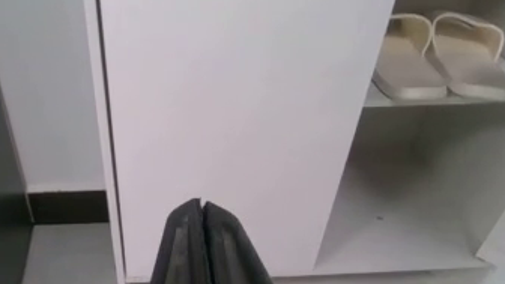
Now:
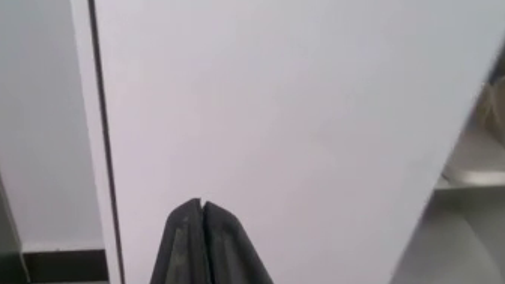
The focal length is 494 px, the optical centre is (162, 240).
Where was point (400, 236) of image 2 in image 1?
[344, 136]
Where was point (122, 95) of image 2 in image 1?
[112, 0]
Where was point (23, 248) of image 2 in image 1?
[28, 189]
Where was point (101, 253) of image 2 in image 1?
[101, 195]
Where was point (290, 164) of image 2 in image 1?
[248, 65]
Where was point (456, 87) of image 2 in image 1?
out of view
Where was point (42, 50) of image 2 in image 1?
out of view
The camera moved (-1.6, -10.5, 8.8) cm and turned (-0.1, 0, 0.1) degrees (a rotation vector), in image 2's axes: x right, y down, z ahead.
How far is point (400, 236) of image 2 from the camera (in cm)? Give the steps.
In image 1: (344, 136)
Lens distortion: small
Corrected for the turn = (344, 136) rotated by (0.1, 0, -0.1) degrees = (344, 135)
Disparity in y = 135 − 236 = -101 px
Pixels from centre = 135 − 240 = -105 px
Depth = (focal length × move down − pixels from centre × move ahead) ÷ disparity = (494 × (-10.5) − (-105) × 8.8) ÷ (-101) = (-5187 − (-924)) ÷ (-101) = -4263 ÷ (-101) = 42.2 cm
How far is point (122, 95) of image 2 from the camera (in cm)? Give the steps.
In image 1: (112, 0)
Lens distortion: small
Corrected for the turn = (112, 0) rotated by (0.1, 0, -0.1) degrees = (112, -1)
Disparity in y = -1 − 95 = -96 px
Pixels from centre = -1 − 240 = -241 px
Depth = (focal length × move down − pixels from centre × move ahead) ÷ disparity = (494 × (-10.5) − (-241) × 8.8) ÷ (-96) = (-5187 − (-2120.8)) ÷ (-96) = -3066.2 ÷ (-96) = 31.9 cm
